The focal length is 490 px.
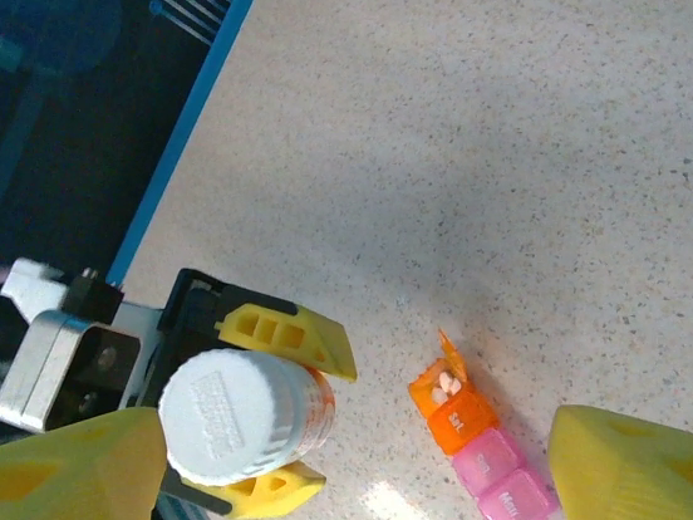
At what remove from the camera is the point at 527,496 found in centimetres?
29.3

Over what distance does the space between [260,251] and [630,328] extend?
1.198 feet

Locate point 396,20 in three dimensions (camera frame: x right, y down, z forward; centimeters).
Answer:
(5.1, -24.6, 49.7)

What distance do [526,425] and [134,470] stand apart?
0.293m

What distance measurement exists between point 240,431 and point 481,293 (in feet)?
0.830

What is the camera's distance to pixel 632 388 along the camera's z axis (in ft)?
0.949

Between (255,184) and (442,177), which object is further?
(255,184)

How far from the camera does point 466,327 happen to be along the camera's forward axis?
366mm

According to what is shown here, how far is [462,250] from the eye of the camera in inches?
15.10

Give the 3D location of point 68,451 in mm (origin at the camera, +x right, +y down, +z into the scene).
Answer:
(-41, 28, 73)

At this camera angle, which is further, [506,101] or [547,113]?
[506,101]

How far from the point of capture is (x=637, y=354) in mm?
292

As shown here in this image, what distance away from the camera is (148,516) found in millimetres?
89

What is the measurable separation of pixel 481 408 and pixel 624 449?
266 millimetres

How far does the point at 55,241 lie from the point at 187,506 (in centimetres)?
43.8

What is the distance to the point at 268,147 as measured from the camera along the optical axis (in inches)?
22.90

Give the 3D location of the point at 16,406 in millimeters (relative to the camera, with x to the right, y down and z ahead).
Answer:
(-116, 51, 172)

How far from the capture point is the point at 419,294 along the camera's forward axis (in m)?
0.398

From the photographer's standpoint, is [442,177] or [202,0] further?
[202,0]

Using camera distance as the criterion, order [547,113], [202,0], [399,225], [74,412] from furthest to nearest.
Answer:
[202,0] > [399,225] > [547,113] > [74,412]

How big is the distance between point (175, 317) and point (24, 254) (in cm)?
58.7

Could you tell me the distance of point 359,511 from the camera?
38.4cm

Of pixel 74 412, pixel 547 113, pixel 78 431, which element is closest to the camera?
pixel 78 431
